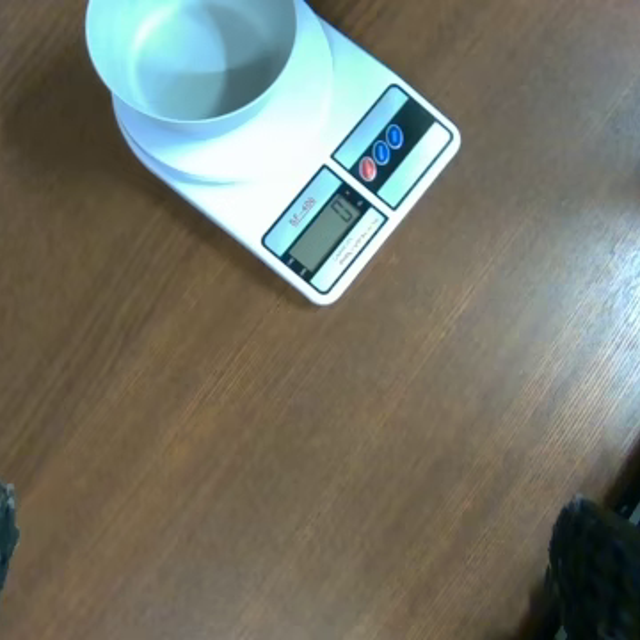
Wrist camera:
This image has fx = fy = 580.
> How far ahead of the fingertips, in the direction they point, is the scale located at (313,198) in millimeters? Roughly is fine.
303 millimeters
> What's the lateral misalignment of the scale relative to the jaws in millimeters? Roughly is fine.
14 millimeters to the right
